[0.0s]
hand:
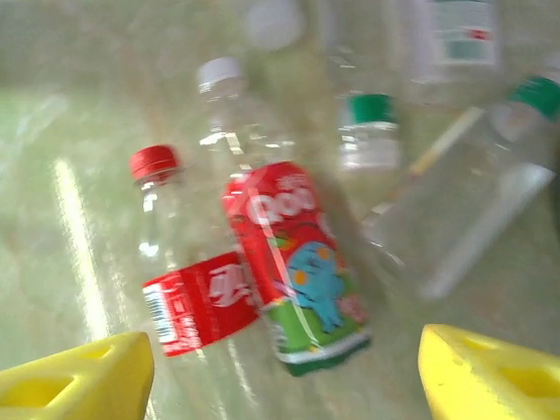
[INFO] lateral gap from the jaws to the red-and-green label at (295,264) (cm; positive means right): 0.8
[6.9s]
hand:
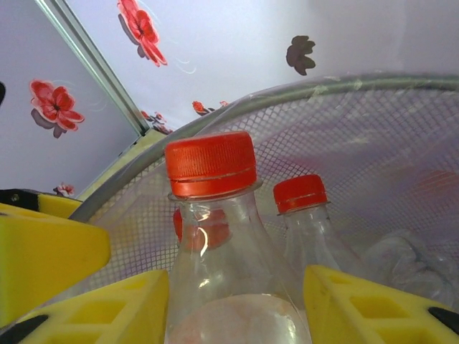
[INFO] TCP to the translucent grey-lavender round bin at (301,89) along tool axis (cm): 7.0
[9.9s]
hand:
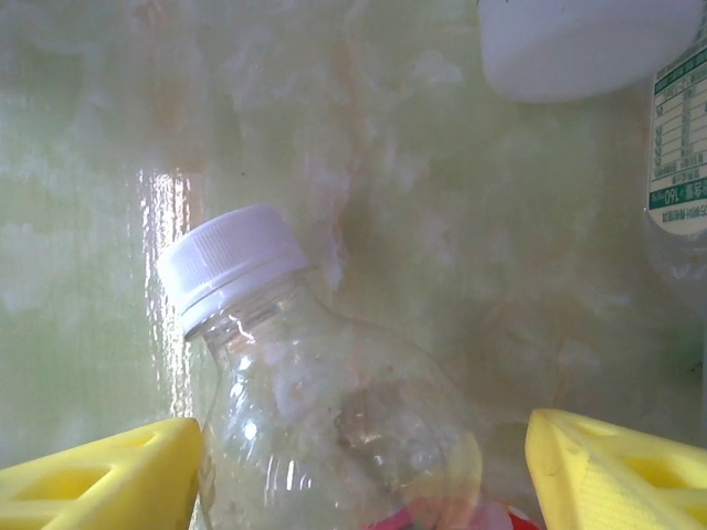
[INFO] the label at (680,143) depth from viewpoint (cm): 10.6
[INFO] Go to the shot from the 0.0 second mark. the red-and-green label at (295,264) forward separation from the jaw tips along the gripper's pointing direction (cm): 12.0
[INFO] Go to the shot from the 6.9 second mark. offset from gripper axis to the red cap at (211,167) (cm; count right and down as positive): [-0.7, -4.0]
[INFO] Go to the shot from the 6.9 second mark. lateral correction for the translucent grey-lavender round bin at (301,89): right
